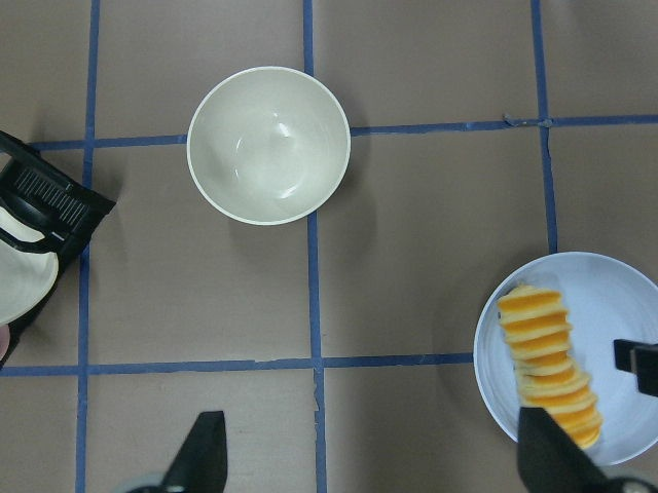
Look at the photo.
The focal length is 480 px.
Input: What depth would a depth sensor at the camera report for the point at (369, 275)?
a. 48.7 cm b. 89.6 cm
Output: a
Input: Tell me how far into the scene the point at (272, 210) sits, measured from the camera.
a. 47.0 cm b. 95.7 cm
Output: a
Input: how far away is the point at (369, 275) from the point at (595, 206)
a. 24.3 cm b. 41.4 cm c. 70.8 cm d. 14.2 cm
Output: a
